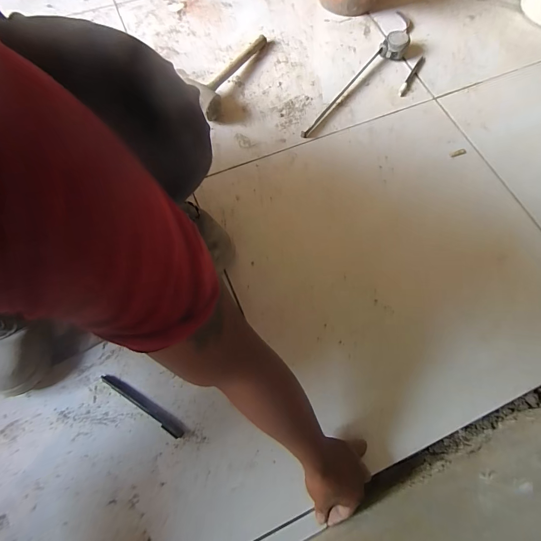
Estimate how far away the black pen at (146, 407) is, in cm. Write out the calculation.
Opposite edges: (107, 374), (184, 435)
Actual size across the view ≈ 15.4 cm
Apparent size = sqrt((184 - 107)^2 + (435 - 374)^2) = 98 px
Focal length ≈ 310 px
Distance = focal length * actual size / apparent size = 310 * 15.4 / 98 = 48.7 cm
